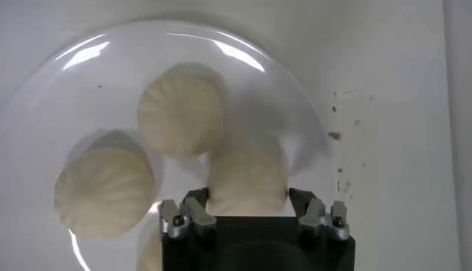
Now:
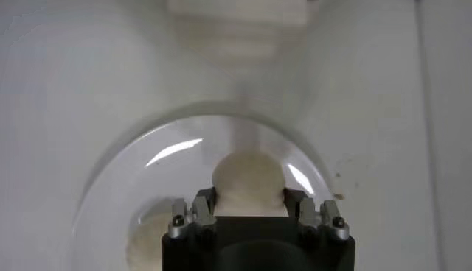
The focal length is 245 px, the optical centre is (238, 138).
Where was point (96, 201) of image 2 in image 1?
[17, 133]
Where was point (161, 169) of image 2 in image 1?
[106, 96]
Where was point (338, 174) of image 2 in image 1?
[334, 108]
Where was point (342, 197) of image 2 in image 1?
[339, 136]
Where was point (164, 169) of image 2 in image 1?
[109, 95]
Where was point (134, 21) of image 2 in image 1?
out of view
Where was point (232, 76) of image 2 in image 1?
out of view
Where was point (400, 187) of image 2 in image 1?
[412, 127]
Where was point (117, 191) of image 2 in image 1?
[47, 122]
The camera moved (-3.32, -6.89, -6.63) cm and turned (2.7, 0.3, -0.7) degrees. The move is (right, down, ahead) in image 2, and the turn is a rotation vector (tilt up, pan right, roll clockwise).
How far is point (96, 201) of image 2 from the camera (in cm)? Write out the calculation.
In image 1: (17, 133)
Lens distortion: small
With the camera's turn undone = (17, 133) rotated by (-2.7, -0.3, 0.7) degrees = (15, 142)
Shift in x = 15 - 96 = -81 px
Pixels from centre = 15 - 238 = -223 px
Depth = (focal length * move right - pixels from centre * move ahead) / shift = (245 * (-3.32) - (-223) * (-6.63)) / (-81) = (-813.4 - 1478.49) / (-81) = -2291.89 / (-81) = 28.3 cm
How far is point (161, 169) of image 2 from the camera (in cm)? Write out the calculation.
In image 1: (106, 96)
Lens distortion: small
With the camera's turn undone = (106, 96) rotated by (-2.7, -0.3, 0.7) degrees = (106, 106)
Shift in y = 106 - 169 = -63 px
Pixels from centre = 106 - 138 = -32 px
Depth = (focal length * move down - pixels from centre * move ahead) / shift = (245 * (-6.89) - (-32) * (-6.63)) / (-63) = (-1688.05 - 212.16) / (-63) = -1900.21 / (-63) = 30.2 cm
